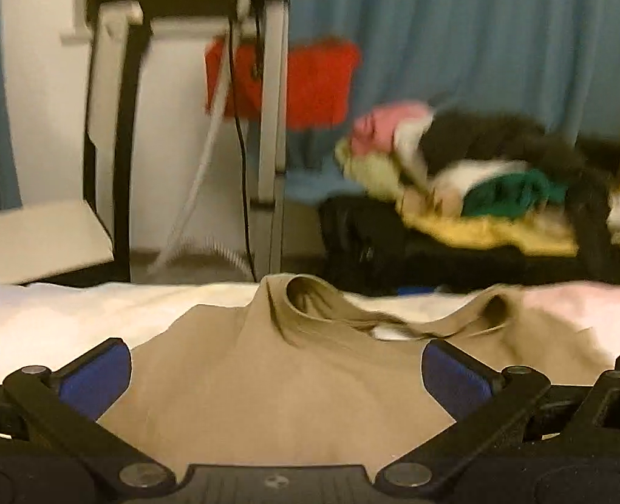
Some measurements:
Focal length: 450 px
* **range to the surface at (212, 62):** 98.3 centimeters
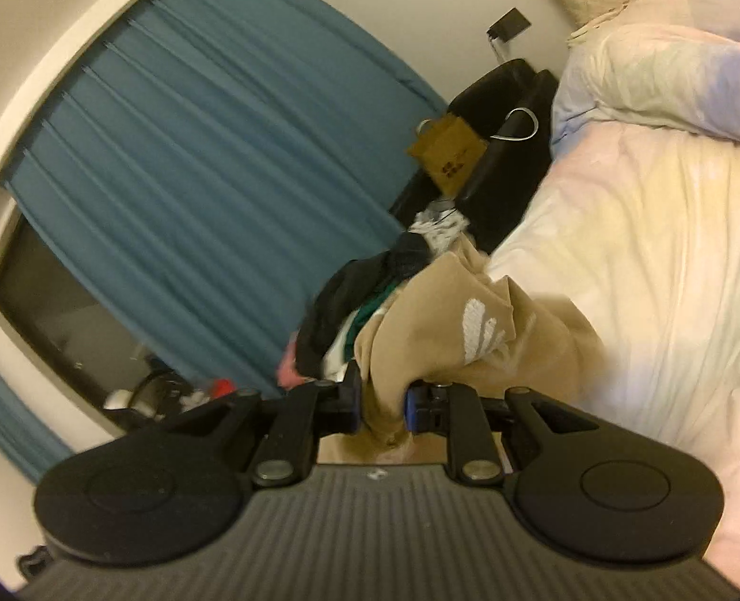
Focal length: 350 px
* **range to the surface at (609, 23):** 41.1 centimeters
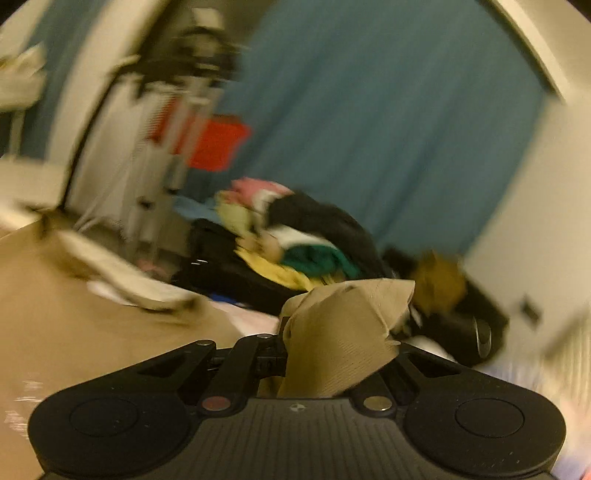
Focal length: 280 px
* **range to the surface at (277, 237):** 93.1 centimeters
